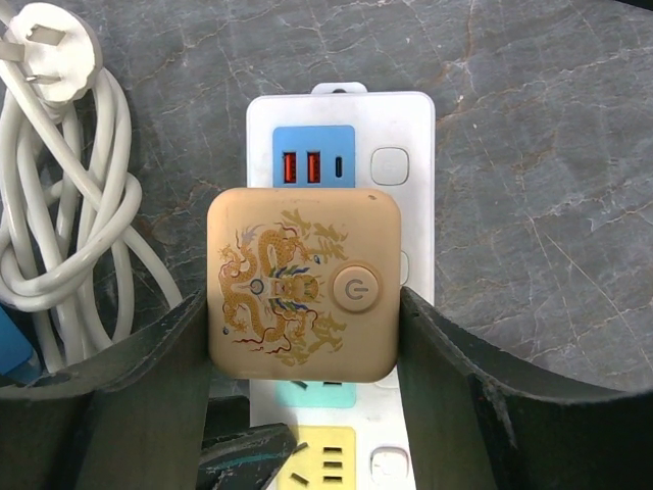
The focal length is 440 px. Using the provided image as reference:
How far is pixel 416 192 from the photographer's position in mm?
180

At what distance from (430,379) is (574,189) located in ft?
0.496

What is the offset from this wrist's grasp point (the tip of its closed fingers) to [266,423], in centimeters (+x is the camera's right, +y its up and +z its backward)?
(-1.8, -5.9, -3.8)

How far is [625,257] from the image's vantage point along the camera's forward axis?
8.25 inches

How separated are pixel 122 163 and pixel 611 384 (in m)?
0.248

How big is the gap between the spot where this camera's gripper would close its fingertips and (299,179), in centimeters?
5.1

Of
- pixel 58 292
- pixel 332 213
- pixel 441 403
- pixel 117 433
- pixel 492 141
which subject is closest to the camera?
pixel 117 433

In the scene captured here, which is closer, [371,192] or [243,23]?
[371,192]

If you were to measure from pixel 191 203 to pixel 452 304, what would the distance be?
13.6 cm

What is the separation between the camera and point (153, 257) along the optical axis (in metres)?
0.202

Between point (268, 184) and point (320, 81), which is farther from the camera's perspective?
point (320, 81)

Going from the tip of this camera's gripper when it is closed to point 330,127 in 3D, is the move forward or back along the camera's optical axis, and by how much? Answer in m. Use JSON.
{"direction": "forward", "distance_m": 0.025}

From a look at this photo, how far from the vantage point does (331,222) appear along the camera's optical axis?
123mm

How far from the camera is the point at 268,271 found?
125mm

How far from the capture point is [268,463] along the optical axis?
6.75 inches

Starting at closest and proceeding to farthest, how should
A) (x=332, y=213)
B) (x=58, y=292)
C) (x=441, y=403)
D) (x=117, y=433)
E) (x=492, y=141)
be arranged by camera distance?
(x=117, y=433)
(x=441, y=403)
(x=332, y=213)
(x=58, y=292)
(x=492, y=141)

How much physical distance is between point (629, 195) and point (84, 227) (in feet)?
0.819

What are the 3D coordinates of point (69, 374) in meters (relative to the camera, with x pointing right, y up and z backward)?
(-0.046, -0.023, -0.077)

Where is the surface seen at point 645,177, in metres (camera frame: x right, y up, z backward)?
(0.147, 0.031, -0.208)

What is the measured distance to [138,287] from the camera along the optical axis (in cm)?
21.7

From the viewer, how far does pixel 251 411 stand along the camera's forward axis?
7.41 inches

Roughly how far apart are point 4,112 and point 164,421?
0.170 meters

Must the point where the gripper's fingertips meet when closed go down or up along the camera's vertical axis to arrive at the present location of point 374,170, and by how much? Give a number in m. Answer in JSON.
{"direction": "up", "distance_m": 0.047}

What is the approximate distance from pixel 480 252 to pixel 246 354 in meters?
0.131

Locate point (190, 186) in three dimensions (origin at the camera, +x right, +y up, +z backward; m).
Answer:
(-0.067, 0.029, -0.215)

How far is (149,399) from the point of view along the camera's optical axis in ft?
0.275

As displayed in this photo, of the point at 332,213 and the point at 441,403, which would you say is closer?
the point at 441,403
